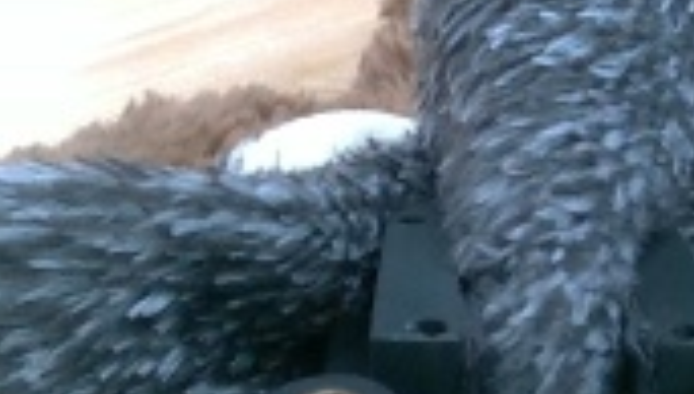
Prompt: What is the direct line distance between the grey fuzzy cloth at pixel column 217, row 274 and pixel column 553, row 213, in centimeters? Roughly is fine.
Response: 4 cm

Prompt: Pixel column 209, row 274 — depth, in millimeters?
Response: 101 mm

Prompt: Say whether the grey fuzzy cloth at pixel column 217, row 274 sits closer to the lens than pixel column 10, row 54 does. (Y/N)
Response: Y

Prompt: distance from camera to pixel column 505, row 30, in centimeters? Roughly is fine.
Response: 10 cm

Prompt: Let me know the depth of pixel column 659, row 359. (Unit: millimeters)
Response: 79 mm

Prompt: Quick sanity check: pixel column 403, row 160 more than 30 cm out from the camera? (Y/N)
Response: N

